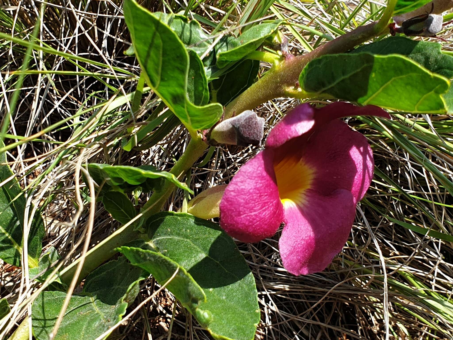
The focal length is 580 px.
- If I'm looking through this camera, how far away is the spot at (346, 208) (cm)? No need to be exact.
- ~21 cm
- The flower petal lobe at (252, 201) is how far from the camera (cm)? No need to be exact.
- ~19 cm
- What's nearer the camera in this picture, the spot at (212, 269) or the sunlit leaf at (376, 81)?
- the sunlit leaf at (376, 81)
- If I'm looking through this camera, how far away is the green leaf at (130, 175) (cm)? No need to be exact.
- ~19 cm
- What's the range from the camera to the spot at (171, 224) (cm)? No need to be exact.
- ~22 cm
- Distance of the spot at (350, 170) from the lens (cm)? No need to be exact.
- ~21 cm
- From the sunlit leaf at (376, 81), how far is the green leaf at (130, 175) (cm)? No need to be exact.
- ~8 cm
- Calculate the distance from the spot at (171, 224) to the flower petal lobe at (252, 201). Give it in cm. No need to be exact.
- ~5 cm
